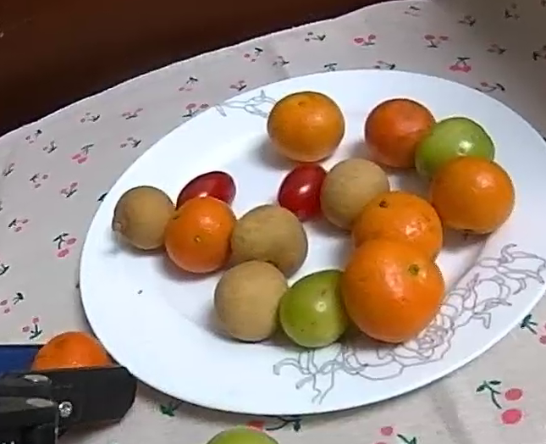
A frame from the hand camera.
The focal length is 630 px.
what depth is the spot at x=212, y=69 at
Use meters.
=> approximately 0.403 meters
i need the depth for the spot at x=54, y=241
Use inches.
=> approximately 12.3 inches
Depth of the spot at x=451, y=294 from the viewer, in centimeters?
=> approximately 21.2 centimeters
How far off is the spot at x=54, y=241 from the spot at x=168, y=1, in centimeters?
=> approximately 20.3 centimeters
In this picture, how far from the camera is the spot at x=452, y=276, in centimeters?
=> approximately 22.1 centimeters
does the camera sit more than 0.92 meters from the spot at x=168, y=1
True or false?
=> false
